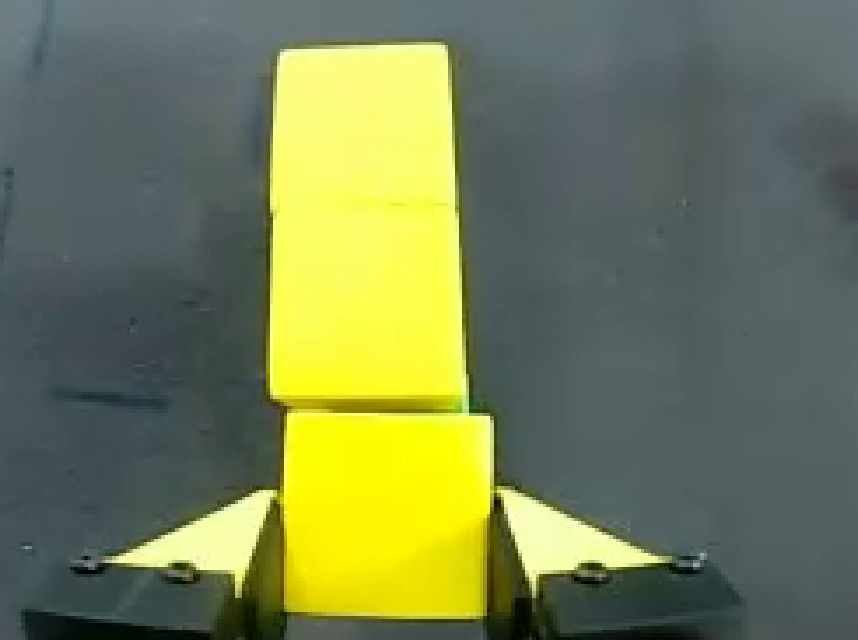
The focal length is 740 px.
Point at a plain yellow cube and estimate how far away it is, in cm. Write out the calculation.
Position in the image: (362, 117)
Opposite edges: (275, 130), (450, 123)
Size in the image = √((450 − 275)² + (130 − 123)²) = 175 px
True size ≈ 3.0 cm
Depth = focal length × true size ÷ size in the image = 740 × 3.0 ÷ 175 = 12.7 cm
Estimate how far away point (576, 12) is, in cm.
23.5
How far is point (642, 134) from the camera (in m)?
0.220
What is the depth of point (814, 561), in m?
0.174
